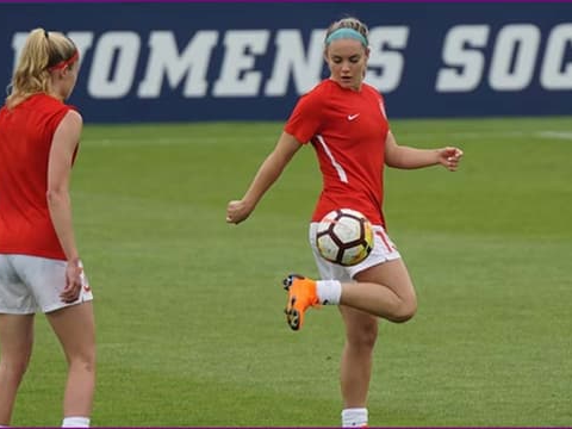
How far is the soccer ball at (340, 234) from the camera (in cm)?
1964.1
